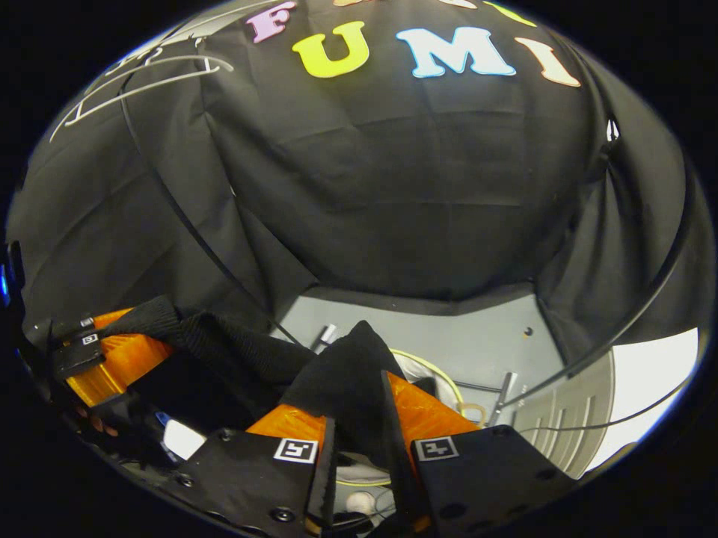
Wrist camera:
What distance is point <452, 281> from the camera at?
roughly 39.1 inches
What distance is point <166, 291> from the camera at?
roughly 26.4 inches
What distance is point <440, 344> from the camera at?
roughly 39.1 inches
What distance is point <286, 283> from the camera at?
roughly 44.4 inches
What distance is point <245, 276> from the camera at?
roughly 38.3 inches
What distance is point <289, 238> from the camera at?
roughly 40.6 inches
